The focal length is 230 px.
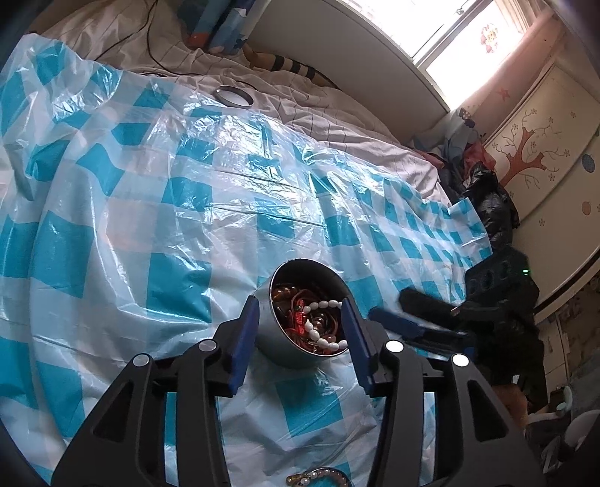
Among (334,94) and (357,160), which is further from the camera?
(334,94)

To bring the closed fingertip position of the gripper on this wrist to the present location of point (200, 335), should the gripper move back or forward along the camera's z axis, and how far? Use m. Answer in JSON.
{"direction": "forward", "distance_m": 0.031}

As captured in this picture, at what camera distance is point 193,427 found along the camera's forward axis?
4.2 cm

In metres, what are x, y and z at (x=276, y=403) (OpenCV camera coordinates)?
(-0.018, 0.136, 0.163)

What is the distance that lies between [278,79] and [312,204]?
0.540 meters

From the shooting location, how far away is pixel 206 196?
24.3 centimetres

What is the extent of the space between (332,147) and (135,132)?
49.4 centimetres

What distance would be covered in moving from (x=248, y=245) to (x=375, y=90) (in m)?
1.068

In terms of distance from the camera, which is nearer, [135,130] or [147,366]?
[147,366]

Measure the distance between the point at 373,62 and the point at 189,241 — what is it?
3.580 ft

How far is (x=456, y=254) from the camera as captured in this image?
2.095 ft

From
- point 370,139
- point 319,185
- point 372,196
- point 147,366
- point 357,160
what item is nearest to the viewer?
point 147,366

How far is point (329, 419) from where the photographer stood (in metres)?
0.169

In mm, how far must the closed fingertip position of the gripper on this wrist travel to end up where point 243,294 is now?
100

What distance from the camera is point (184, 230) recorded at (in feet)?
0.644

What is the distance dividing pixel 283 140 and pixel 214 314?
1.298ft

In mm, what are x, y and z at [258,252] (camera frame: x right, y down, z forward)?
(-43, 9, 251)

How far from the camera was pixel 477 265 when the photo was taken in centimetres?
20.2

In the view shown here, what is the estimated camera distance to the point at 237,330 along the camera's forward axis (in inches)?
3.65

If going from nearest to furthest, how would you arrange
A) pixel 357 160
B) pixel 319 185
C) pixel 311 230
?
pixel 311 230 < pixel 319 185 < pixel 357 160

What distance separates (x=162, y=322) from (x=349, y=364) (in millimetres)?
194

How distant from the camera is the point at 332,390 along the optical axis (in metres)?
0.193

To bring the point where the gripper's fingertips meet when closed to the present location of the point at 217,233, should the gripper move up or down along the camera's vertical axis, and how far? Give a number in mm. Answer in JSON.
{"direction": "up", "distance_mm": 45}

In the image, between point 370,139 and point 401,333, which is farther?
point 370,139

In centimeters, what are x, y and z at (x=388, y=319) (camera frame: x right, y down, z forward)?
(8.4, 7.1, 19.7)

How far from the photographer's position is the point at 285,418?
0.510ft

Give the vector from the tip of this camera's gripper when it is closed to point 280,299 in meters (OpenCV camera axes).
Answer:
(-0.016, 0.015, 0.073)
